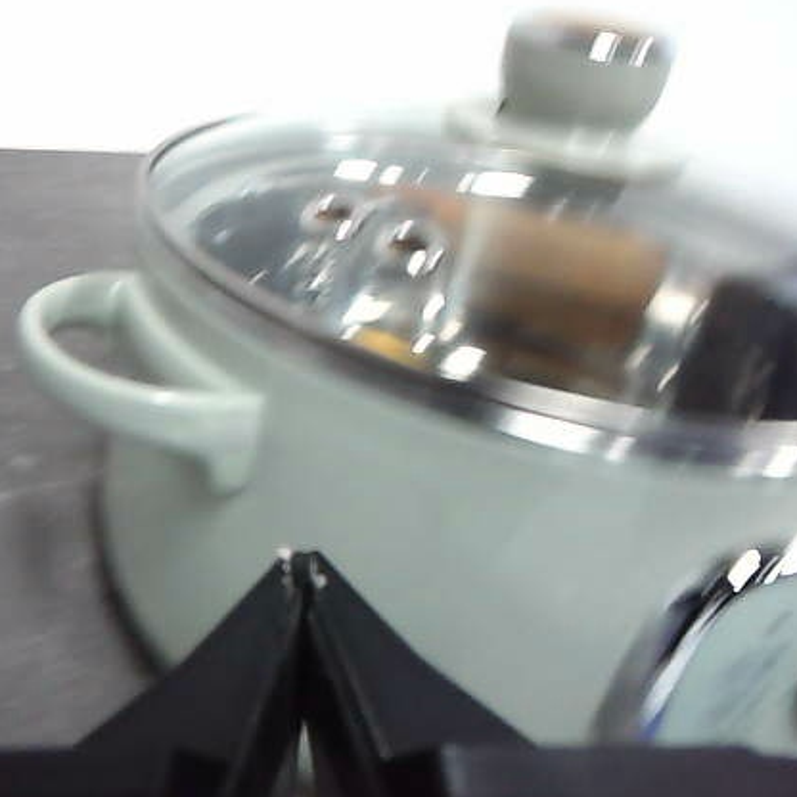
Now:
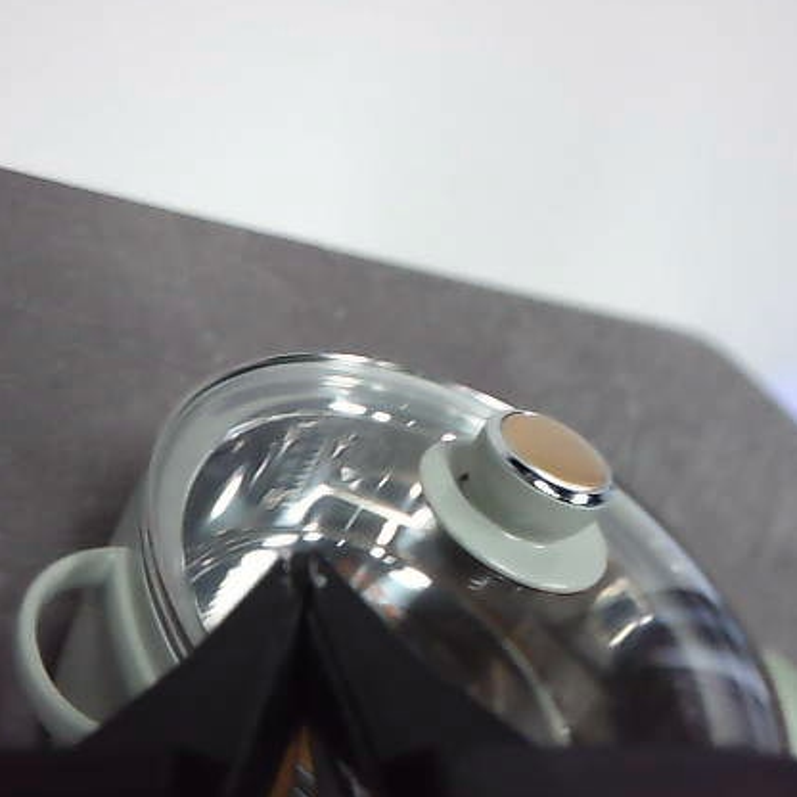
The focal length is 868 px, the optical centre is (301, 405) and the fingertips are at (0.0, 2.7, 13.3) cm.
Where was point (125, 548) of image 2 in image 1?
[134, 271]
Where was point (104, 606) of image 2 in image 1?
[127, 336]
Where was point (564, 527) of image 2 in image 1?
[638, 101]
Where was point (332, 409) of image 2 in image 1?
[340, 177]
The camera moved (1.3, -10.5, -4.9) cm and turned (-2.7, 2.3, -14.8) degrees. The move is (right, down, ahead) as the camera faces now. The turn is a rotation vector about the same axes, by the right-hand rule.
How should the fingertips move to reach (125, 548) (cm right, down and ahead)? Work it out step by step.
Same point in image 1: (134, 271)
Lens distortion: small
Without the rotation = (134, 271) rotated by (2.7, -2.3, 14.8) degrees = (142, 184)
Parallax in y = 184 - 548 = -364 px
Pixels from centre = 184 - 405 = -221 px
Depth = (focal length * move down - pixels from centre * move ahead) / parallax = (868 * (-10.5) - (-221) * (-4.9)) / (-364) = (-9114 - 1082.9) / (-364) = -10196.9 / (-364) = 28.0 cm
Right of the camera = (x - centre x) * depth / focal length = (125 - 301) * 28.0 / 868 = -5.7 cm
Down from the camera = (y - centre y) * depth / focal length = (548 - 405) * 28.0 / 868 = 4.6 cm
From the fingertips = (right, down, depth) - fingertips = (-5.7, 4.6, 28.0) - (0.0, 2.7, 13.3) = (-5.7, 1.9, 14.7) cm
Between the fingers? no
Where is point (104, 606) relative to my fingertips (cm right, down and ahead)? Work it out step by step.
Same point in image 1: (127, 336)
Lens distortion: small
Without the rotation = (127, 336) rotated by (2.7, -2.3, 14.8) degrees = (119, 247)
Parallax in y = 247 - 606 = -359 px
Pixels from centre = 247 - 405 = -158 px
Depth = (focal length * move down - pixels from centre * move ahead) / parallax = (868 * (-10.5) - (-158) * (-4.9)) / (-359) = (-9114 - 774.2) / (-359) = -9888.2 / (-359) = 27.5 cm
Right of the camera = (x - centre x) * depth / focal length = (104 - 301) * 27.5 / 868 = -6.2 cm
Down from the camera = (y - centre y) * depth / focal length = (606 - 405) * 27.5 / 868 = 6.4 cm
From the fingertips = (right, down, depth) - fingertips = (-6.2, 6.4, 27.5) - (0.0, 2.7, 13.3) = (-6.2, 3.7, 14.2) cm
Between the fingers? no
